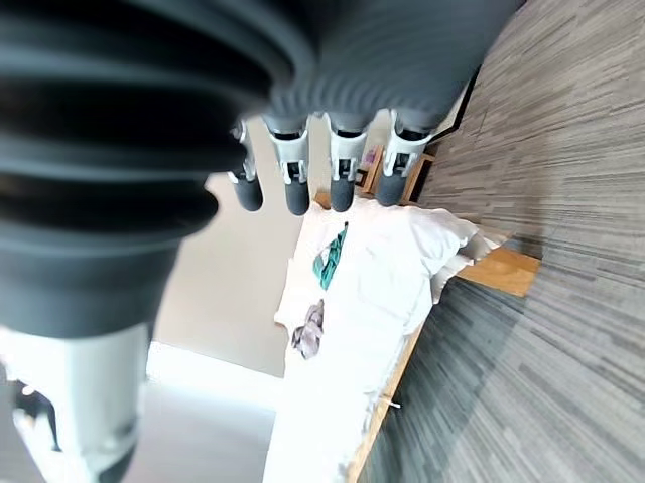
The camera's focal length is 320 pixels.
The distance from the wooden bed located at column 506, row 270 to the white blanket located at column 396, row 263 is three hundred fourteen millimetres.
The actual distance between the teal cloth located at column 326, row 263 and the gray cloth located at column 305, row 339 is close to two hundred seventy-three millimetres.
